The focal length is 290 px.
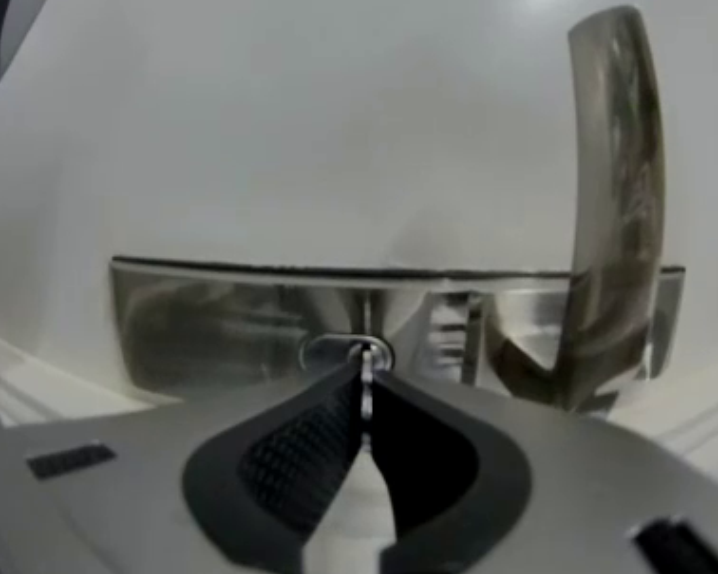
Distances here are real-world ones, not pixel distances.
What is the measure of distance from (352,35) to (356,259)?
0.107 meters

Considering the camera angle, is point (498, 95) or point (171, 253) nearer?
point (498, 95)

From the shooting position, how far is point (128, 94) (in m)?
0.110

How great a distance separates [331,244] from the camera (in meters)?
0.128

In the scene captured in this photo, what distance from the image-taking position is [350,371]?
107 millimetres

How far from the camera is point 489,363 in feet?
0.442

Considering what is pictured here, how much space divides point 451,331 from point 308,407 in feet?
0.260

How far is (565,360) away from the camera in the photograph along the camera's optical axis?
94 mm

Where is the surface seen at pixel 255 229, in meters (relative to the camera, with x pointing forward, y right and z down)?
(0.127, -0.048, -0.026)

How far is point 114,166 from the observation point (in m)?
0.121

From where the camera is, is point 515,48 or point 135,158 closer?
point 515,48

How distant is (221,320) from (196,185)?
0.217ft

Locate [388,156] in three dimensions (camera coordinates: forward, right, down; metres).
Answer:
(0.117, 0.013, -0.057)

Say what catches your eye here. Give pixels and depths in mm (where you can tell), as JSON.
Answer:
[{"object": "small metal key", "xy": [367, 369]}, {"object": "handle", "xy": [614, 196], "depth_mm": 56}, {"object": "plate", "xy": [223, 320], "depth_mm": 133}]

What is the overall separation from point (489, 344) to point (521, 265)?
4.2 centimetres

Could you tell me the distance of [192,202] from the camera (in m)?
0.125

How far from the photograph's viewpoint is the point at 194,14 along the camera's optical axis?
0.319 ft
